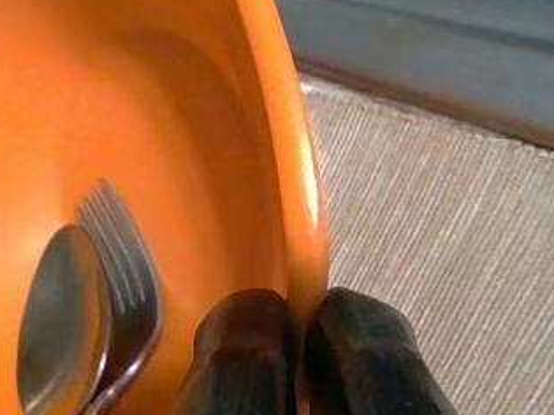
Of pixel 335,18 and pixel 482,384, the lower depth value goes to pixel 482,384.
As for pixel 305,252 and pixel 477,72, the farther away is pixel 477,72.
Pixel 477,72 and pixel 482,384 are 71 mm apart.
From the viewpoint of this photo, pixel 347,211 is 180 mm away.
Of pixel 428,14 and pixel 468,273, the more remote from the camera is pixel 428,14.
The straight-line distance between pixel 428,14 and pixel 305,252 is 109 mm.
